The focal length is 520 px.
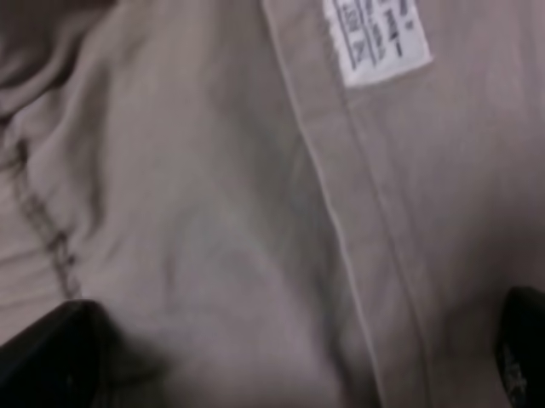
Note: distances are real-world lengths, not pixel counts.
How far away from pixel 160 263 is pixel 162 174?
1.9 cm

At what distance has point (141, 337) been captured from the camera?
115 millimetres

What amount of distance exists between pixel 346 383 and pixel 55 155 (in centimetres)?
8.3

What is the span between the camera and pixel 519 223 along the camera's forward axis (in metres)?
0.128

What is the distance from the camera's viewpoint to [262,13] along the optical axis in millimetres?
123

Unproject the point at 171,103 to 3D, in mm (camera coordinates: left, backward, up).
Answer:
(22, -116, 22)

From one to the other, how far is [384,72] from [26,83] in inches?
3.24

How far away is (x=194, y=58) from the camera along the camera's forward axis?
11.8 cm

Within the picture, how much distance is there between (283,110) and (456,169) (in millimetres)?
45

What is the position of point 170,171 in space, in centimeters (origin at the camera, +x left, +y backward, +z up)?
(2.2, -11.4, 0.7)

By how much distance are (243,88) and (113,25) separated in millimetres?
32

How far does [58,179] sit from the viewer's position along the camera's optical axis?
0.114m

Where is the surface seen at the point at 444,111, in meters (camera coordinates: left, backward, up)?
(-0.043, -0.128, 0.022)

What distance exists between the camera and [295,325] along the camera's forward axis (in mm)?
117

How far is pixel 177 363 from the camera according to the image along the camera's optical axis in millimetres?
117

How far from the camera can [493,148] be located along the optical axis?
12.9cm

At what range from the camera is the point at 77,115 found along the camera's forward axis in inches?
4.55

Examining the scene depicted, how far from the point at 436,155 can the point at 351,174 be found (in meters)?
0.022
